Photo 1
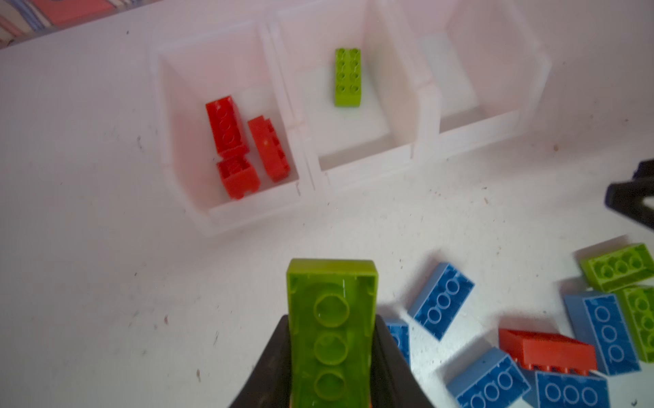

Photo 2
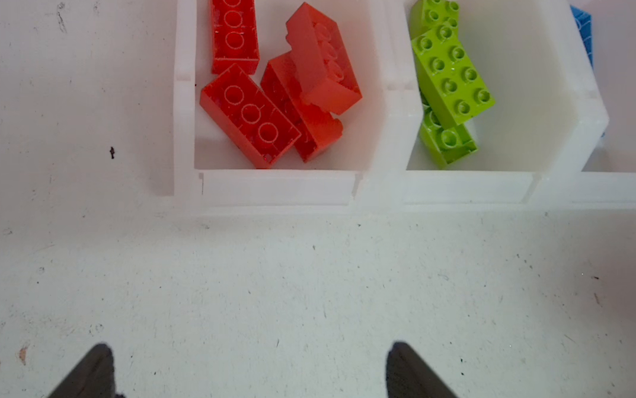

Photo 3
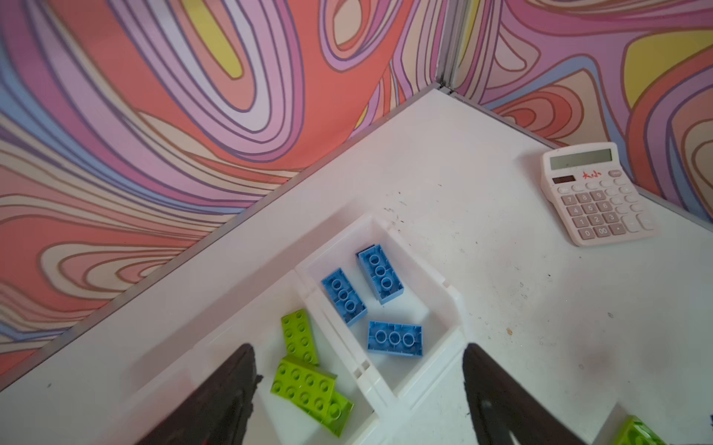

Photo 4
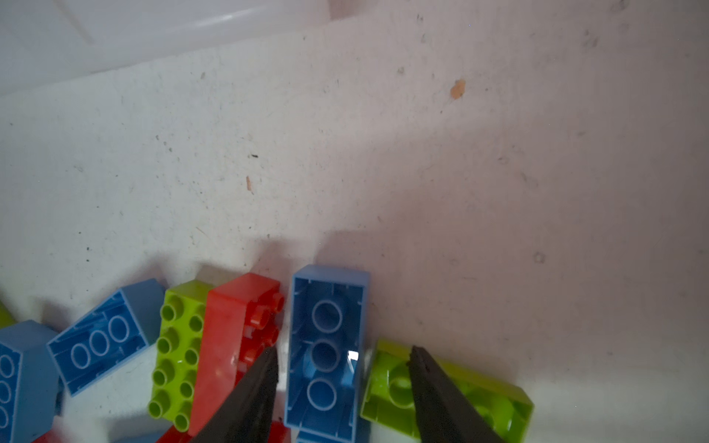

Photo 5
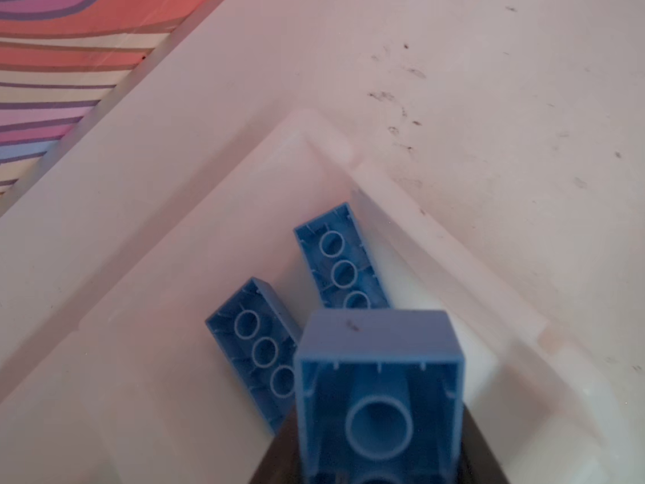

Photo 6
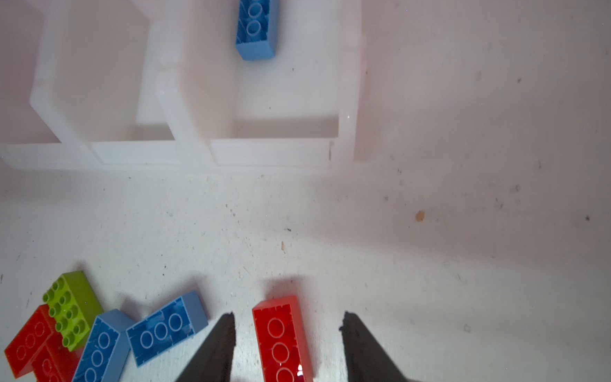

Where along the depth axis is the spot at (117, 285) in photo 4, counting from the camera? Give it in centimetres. 15.6
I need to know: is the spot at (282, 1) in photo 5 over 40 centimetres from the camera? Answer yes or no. No
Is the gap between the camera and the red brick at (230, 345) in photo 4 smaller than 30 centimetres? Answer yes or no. Yes
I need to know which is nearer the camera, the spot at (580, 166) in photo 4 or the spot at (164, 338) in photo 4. spot at (580, 166) in photo 4
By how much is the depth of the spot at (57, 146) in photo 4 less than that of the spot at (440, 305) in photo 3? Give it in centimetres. 13.5
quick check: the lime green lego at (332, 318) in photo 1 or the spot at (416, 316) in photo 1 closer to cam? lime green lego at (332, 318) in photo 1
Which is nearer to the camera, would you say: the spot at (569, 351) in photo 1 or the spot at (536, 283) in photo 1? spot at (569, 351) in photo 1
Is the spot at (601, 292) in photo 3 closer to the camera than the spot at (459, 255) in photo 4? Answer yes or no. No
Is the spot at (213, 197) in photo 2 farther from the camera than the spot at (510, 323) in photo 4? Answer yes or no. Yes
